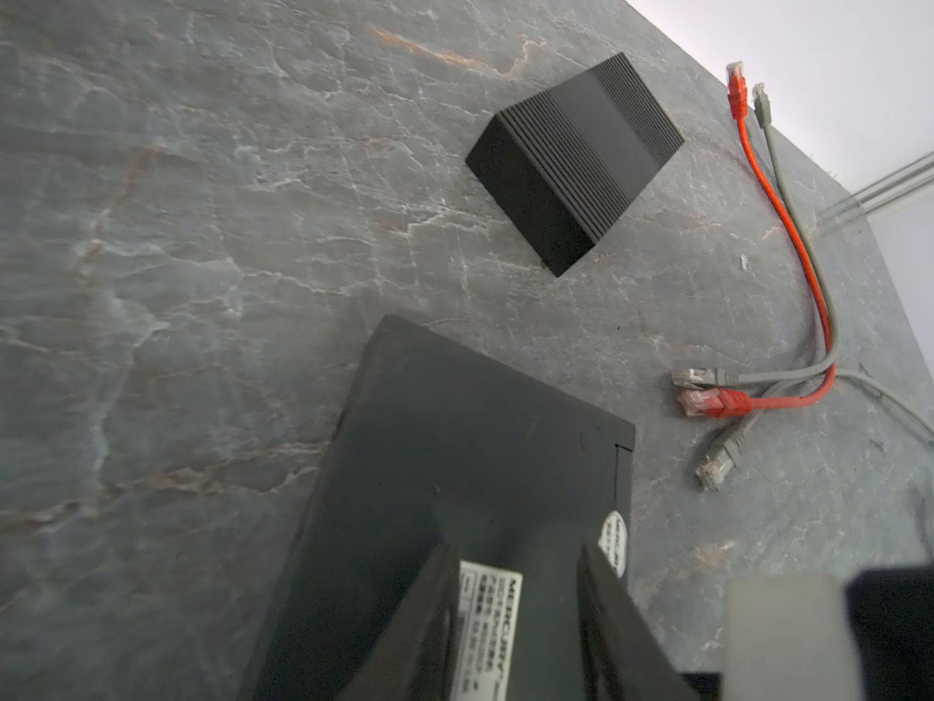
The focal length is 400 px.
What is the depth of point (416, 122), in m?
0.174
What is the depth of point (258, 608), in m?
0.098
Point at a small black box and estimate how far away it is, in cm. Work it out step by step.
Position in the image: (568, 154)
Endpoints: (534, 95), (624, 209)
Size in the image = sqrt((624 - 534)^2 + (209 - 95)^2) = 145 px
Actual size ≈ 6.4 cm
Distance from the camera = focal length * actual size / size in the image = 400 * 6.4 / 145 = 17.7 cm
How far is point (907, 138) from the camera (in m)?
0.539
